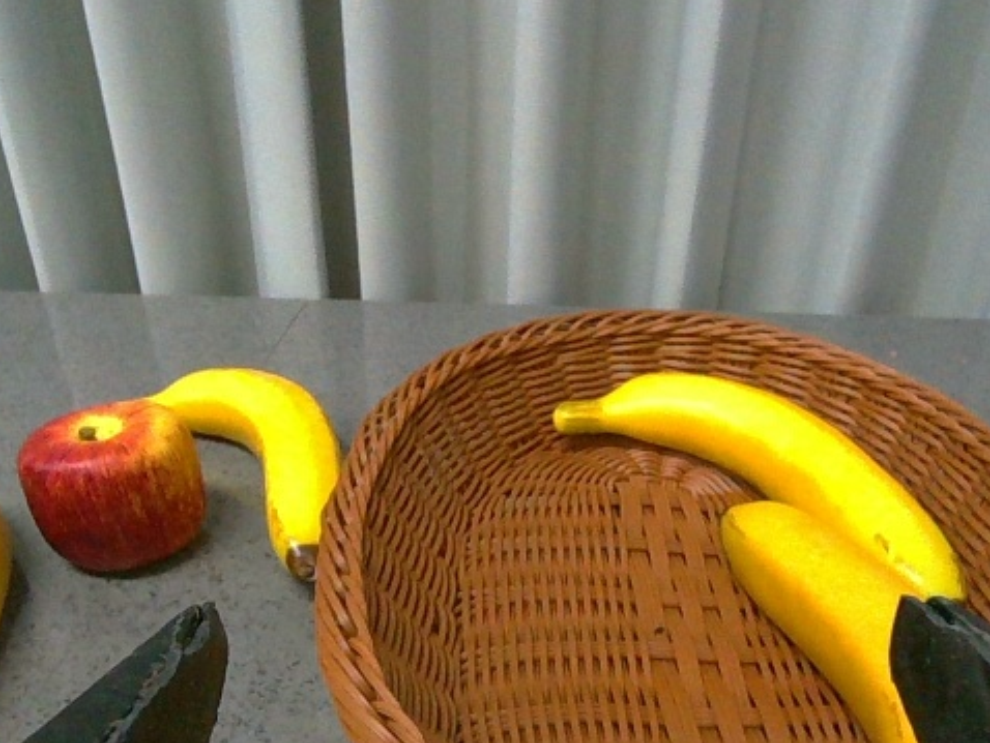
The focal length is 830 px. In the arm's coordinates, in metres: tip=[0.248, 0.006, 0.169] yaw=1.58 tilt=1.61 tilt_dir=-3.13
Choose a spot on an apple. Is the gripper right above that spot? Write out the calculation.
Apple: at (117, 485)
Going straight down, the gripper lands: below the image
Gap right in the image ≈ -0.151 m
Gap up in the image ≈ 0.202 m
Image right, in the arm's axes = (cos(yaw), sin(yaw)) = (cos(1.58), sin(1.58)) = (-0.009, 1.000)
Image up, in the arm's axes = (-sin(yaw), cos(yaw)) = (-1.000, -0.009)
Move = gap right × image right + gap up × image up = -0.151 × (-0.009, 1.000) + 0.202 × (-1.000, -0.009) = (-0.201, -0.153) m
Target = tip + move = (0.248, 0.006) + (-0.201, -0.153) = (0.047, -0.147) m
Distance to move = √((-0.201)² + (-0.153)²) = 0.253 m
Lined up (within 0.02 m)? 0.253 ≥ 0.02, so no
